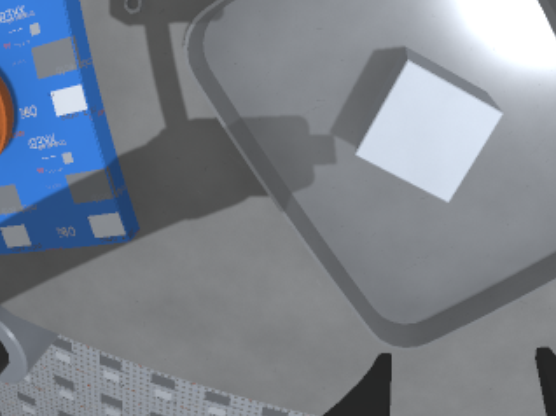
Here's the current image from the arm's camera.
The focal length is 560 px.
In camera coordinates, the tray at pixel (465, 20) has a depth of 32.5 centimetres.
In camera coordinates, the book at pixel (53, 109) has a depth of 38.9 centimetres.
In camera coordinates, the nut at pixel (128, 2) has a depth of 36.3 centimetres.
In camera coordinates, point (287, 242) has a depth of 41.5 centimetres.
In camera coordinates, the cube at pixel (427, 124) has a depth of 29.6 centimetres.
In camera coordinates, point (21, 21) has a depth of 36.8 centimetres.
